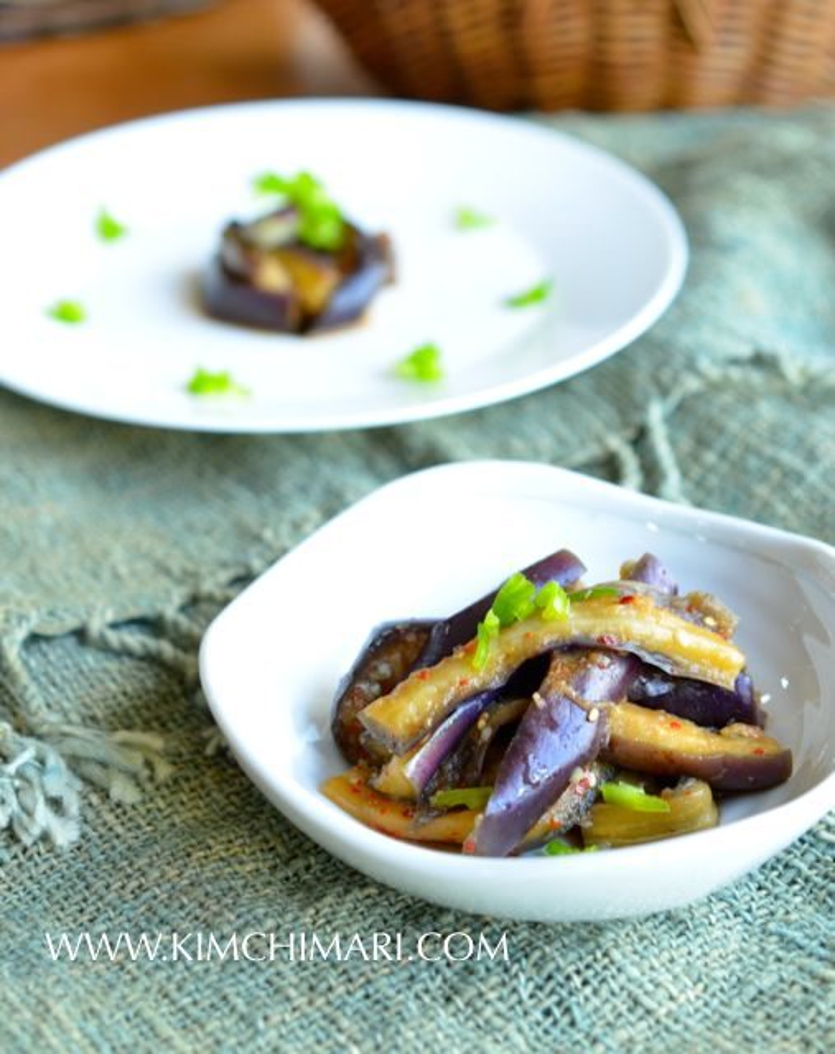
**Question:** Ranking the small portion of eggplant on plate and the purple eggplant skin @ x=552, y=745 by distance from the camera, which comes out farther?
**Answer:** Looks like the small portion of eggplant on plate.

**Question:** Check whether the width of the small portion of eggplant on plate is under 0.11 metres. Write 1 for yes and 0 for no.
**Answer:** 1

**Question:** Give the depth of the steamed eggplant strip @ x=537, y=639 relative to the camera. Measure in m. No need to be exact.
**Answer:** About 0.46 metres from the camera.

**Question:** If I drew a straight line from the small portion of eggplant on plate @ x=297, y=265 to the purple eggplant skin @ x=552, y=745, how long would it be? Measure in m. No need to be exact.
**Answer:** ~0.27 metres

**Question:** Where along the depth axis is the eggplant side dish @ x=554, y=718, counting from the camera? Measure in m. No need to be exact.
**Answer:** 0.45 metres or so.

**Question:** Guess the length of the steamed eggplant strip @ x=537, y=639. Measure in m. No need to be exact.
**Answer:** Best guess, 0.07 metres.

